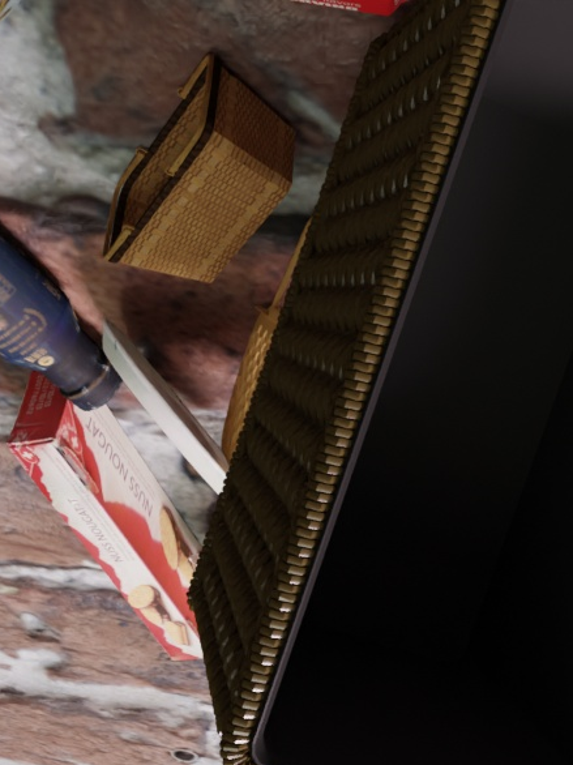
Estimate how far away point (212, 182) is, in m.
0.608
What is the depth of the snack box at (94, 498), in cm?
88.2
